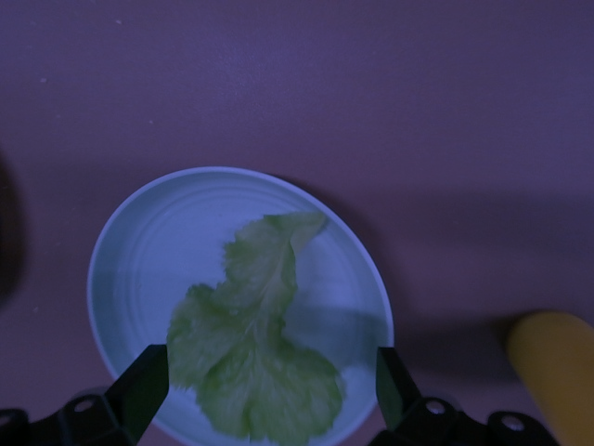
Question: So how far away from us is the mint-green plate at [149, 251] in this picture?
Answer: The mint-green plate at [149, 251] lies at roughly 0.242m from the camera.

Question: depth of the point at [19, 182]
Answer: From the viewpoint of this photo, the point at [19, 182] is 0.263m away.

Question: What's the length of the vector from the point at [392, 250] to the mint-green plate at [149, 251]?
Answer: Measured in 3D, the distance from the point at [392, 250] to the mint-green plate at [149, 251] is 0.159m.

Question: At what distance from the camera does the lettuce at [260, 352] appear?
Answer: The camera depth at the lettuce at [260, 352] is 0.233m.

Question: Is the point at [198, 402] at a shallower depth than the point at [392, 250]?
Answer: No

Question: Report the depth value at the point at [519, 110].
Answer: Relative to the camera, the point at [519, 110] sits at a depth of 0.186m.

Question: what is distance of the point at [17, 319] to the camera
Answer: The image puts the point at [17, 319] at a depth of 0.296m.

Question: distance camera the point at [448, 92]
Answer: From the viewpoint of this photo, the point at [448, 92] is 0.191m away.

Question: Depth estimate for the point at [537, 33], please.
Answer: The z-distance from the camera to the point at [537, 33] is 0.177m.

